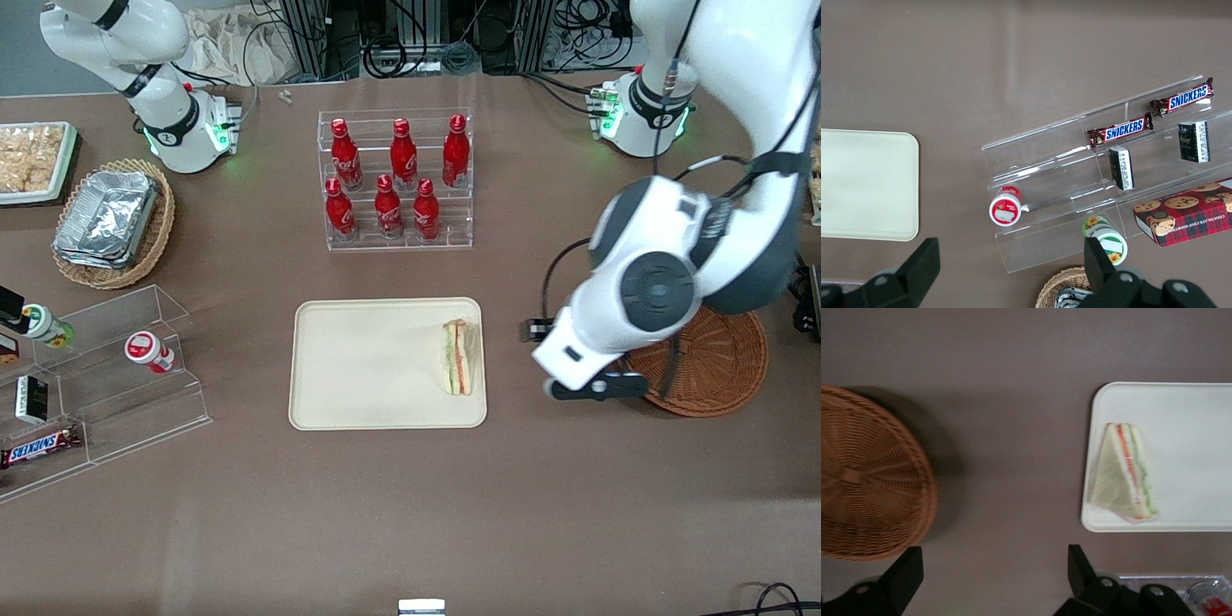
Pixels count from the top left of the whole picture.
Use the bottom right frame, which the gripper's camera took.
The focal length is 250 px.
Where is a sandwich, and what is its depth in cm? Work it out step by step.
Pixel: (1122, 474)
Edges: (1105, 428), (1126, 520)
Span in pixels = √((1126 - 1105)² + (520 - 428)²) = 94 px
True span ≈ 16.4 cm
Depth = focal length · true span / span in pixels = 250 · 16.4 / 94 = 43.6 cm
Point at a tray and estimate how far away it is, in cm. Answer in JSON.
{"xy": [1188, 423], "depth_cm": 39.5}
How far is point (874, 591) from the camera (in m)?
0.099
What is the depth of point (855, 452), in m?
0.394
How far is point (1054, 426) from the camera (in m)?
0.397
